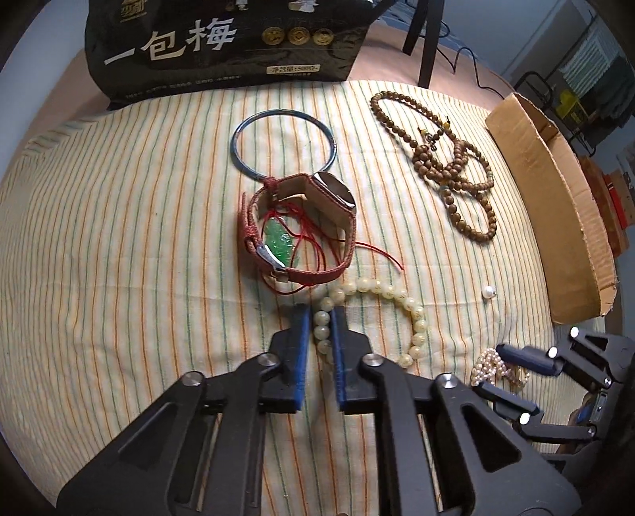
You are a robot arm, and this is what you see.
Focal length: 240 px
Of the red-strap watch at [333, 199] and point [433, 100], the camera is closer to the red-strap watch at [333, 199].
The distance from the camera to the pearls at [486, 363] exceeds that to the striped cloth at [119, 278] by 24 millimeters.
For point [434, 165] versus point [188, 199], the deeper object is point [434, 165].
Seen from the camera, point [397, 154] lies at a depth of 169 millimeters.
